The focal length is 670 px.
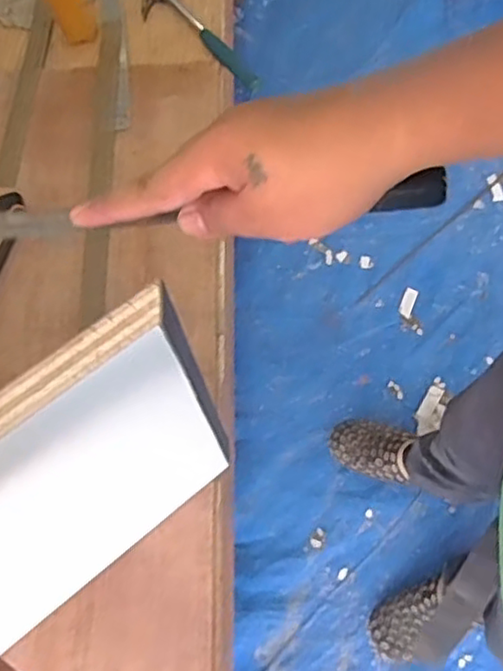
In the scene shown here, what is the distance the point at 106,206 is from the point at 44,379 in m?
0.088

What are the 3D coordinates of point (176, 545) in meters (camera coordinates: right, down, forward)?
(-0.072, 0.199, 0.673)

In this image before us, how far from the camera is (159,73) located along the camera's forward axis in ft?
2.890

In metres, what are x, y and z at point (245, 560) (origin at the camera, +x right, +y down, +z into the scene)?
(-0.009, 0.395, 1.243)

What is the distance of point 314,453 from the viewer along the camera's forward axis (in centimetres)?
129.9

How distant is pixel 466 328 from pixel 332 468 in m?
0.399

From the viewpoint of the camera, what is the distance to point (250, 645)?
119.0 cm

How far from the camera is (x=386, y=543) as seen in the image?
48.23 inches

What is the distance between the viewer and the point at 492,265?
139.2cm

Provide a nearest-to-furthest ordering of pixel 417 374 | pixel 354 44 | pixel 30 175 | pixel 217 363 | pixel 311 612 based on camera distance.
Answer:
pixel 217 363 < pixel 30 175 < pixel 311 612 < pixel 417 374 < pixel 354 44

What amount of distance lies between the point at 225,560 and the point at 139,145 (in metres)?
0.502

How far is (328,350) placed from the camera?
1375 mm

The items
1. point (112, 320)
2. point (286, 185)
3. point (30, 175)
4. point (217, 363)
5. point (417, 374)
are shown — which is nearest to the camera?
point (286, 185)

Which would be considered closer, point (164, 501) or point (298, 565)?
point (164, 501)

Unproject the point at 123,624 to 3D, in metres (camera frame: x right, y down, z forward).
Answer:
(-0.118, 0.264, 0.656)

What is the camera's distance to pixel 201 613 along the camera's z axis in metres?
0.655

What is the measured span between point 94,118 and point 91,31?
0.470 feet

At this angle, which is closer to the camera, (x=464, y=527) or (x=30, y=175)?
(x=30, y=175)

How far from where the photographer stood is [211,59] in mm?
881

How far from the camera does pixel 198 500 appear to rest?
68.6 cm

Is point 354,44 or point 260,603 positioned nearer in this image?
point 260,603

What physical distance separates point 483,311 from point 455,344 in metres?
0.094

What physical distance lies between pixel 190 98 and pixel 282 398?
26.15 inches
